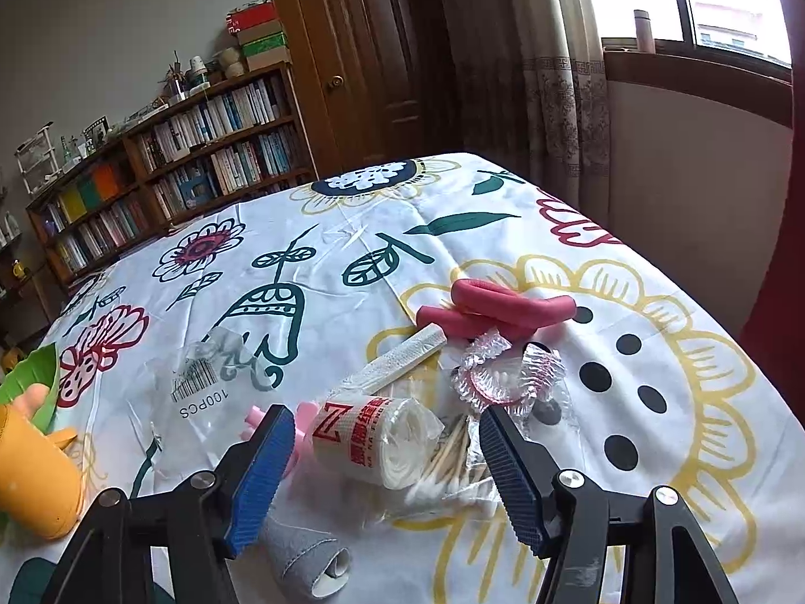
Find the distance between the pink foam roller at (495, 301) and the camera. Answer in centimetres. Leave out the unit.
19.3
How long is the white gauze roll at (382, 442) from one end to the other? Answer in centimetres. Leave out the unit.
5.1
